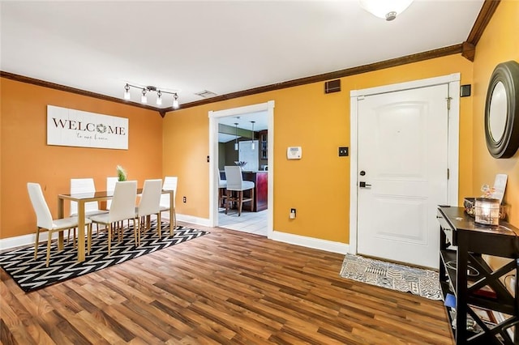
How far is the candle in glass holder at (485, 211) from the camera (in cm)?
145.0
